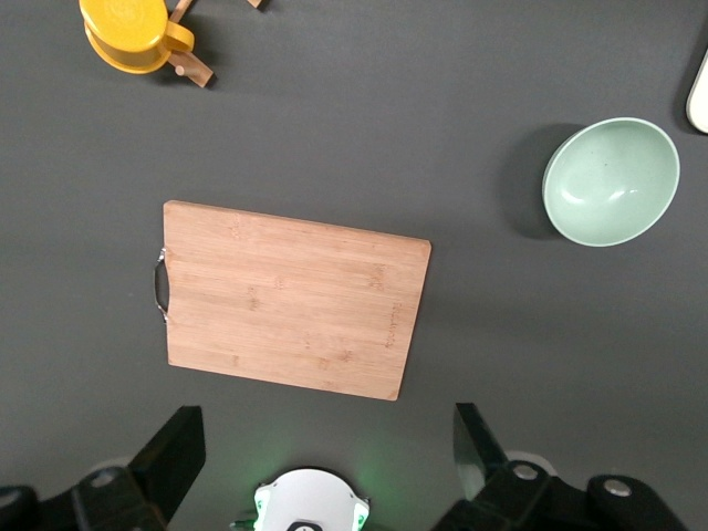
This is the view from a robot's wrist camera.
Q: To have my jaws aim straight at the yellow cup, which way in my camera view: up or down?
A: up
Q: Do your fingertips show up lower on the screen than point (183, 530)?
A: no
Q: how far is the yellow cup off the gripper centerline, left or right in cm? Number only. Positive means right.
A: -18.7
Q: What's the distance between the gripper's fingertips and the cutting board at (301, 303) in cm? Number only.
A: 39.9
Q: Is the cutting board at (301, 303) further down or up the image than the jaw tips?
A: up
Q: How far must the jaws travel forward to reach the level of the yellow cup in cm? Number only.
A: 22.8
